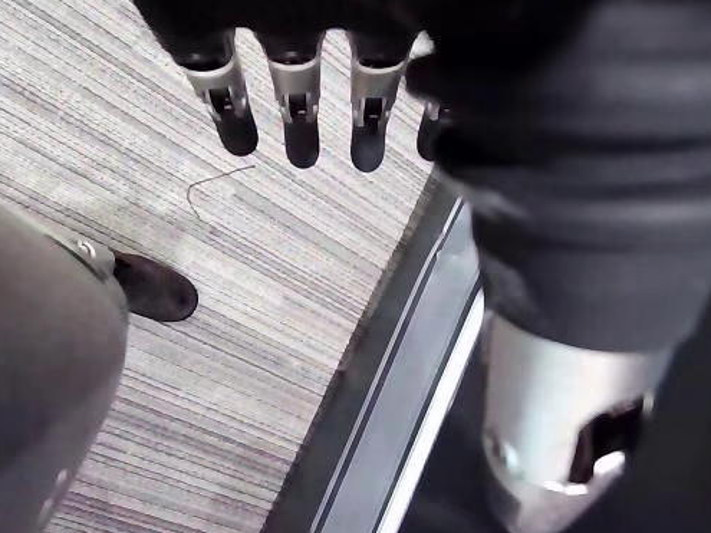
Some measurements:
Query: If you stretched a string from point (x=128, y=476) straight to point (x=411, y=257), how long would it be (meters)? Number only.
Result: 0.463
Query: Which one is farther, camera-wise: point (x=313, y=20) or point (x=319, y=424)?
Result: point (x=319, y=424)
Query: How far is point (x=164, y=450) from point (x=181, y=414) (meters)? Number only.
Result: 0.047
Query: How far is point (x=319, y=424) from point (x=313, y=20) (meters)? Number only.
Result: 0.603
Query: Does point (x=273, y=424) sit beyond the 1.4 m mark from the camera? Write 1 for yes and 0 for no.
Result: 0
